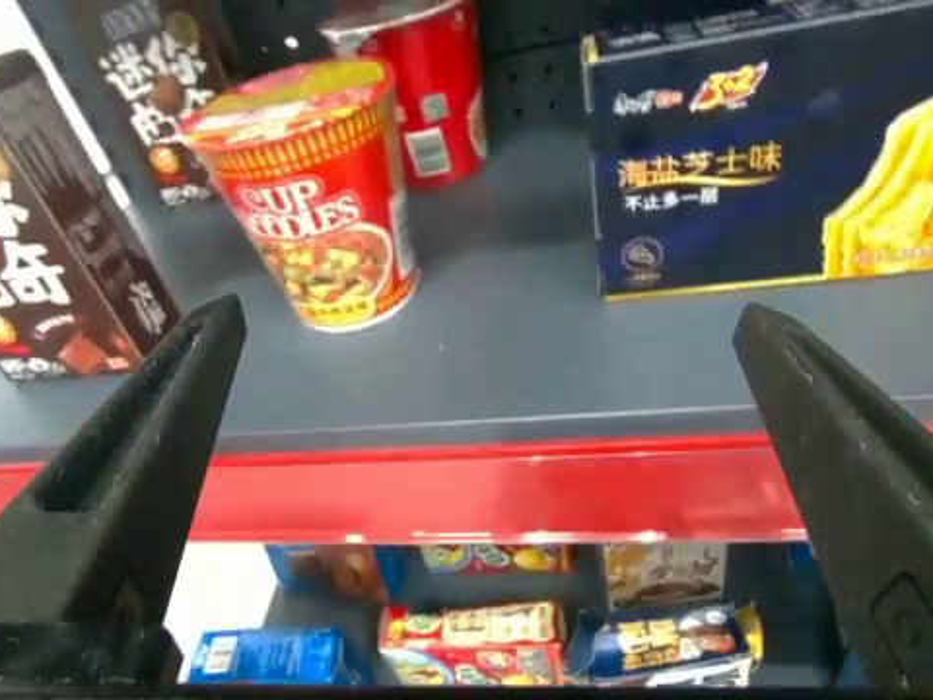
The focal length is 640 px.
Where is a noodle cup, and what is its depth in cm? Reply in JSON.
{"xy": [311, 185], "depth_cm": 25.8}
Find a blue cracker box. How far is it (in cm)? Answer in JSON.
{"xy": [829, 166], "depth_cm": 23.7}
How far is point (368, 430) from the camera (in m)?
0.26
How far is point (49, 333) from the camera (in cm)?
31.5
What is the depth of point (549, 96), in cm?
44.5
